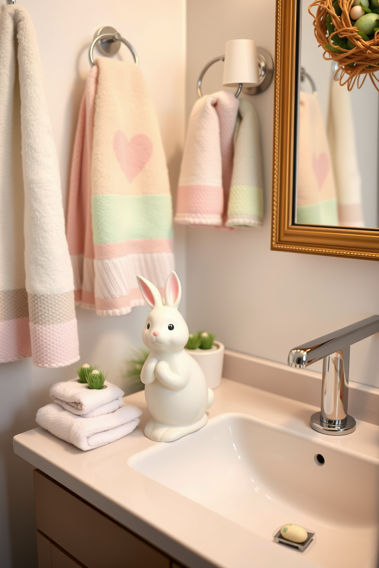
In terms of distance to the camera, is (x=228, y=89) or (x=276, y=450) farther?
(x=228, y=89)

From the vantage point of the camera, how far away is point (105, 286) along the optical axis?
1010 millimetres

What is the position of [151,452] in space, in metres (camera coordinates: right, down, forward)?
(-0.07, 0.30, 0.88)

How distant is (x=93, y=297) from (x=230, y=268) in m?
0.36

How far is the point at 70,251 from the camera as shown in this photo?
3.54 feet

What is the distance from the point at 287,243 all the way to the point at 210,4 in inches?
24.5

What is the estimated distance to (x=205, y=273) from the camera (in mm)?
1304

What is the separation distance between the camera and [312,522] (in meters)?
0.89

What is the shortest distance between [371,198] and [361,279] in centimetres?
17

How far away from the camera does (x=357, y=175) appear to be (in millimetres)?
944

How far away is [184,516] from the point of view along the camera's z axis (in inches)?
27.6

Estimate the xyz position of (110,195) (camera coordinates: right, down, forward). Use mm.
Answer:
(-161, -181, 1001)

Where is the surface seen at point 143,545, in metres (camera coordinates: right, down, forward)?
(-0.07, 0.38, 0.72)

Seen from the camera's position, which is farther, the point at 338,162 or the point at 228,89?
the point at 228,89

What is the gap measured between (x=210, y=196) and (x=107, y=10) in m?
0.46

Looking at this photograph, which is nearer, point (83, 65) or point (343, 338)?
point (343, 338)

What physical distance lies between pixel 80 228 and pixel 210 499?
620 mm

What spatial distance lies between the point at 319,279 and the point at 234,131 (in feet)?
1.27

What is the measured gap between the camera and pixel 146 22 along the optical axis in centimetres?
116

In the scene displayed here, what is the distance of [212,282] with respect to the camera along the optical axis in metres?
1.29

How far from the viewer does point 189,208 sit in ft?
3.62
